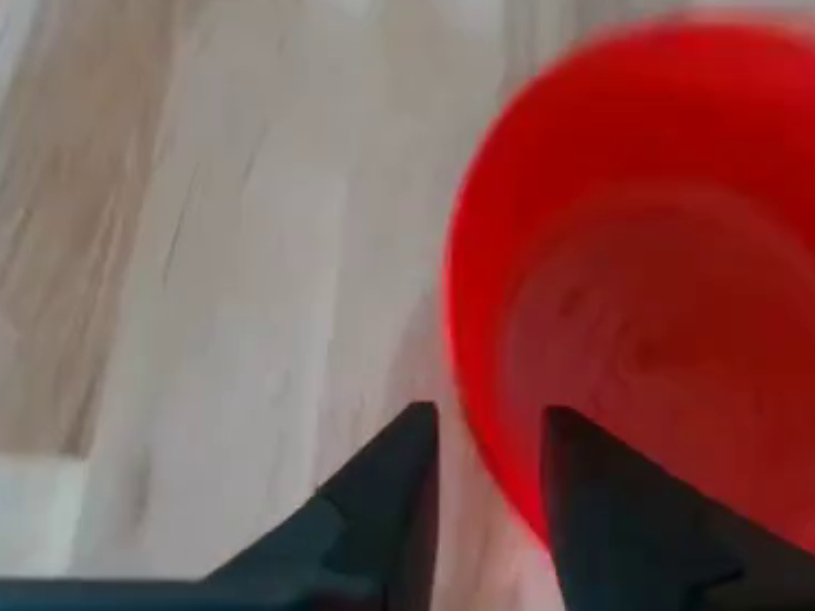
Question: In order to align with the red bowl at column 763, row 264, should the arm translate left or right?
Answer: Pretty sure it's right.

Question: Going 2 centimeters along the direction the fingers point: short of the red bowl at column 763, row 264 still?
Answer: Yes.

